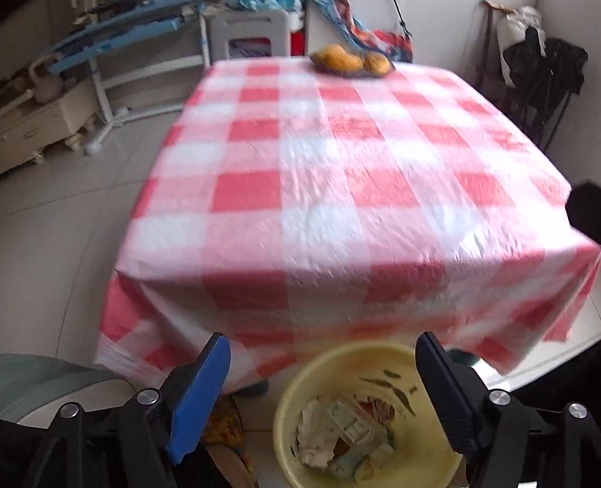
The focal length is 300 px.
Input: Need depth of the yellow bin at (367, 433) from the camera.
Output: ~40.9 centimeters
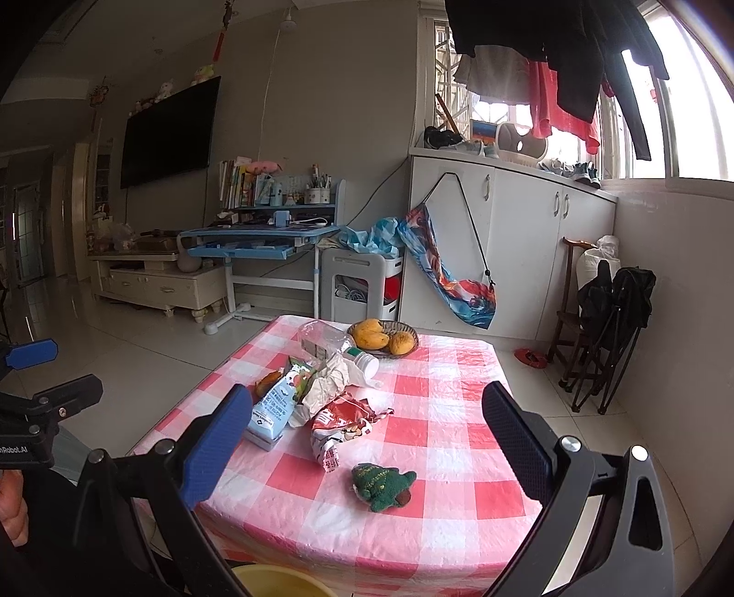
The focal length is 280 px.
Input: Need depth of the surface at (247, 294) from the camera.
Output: ~180.6 centimeters
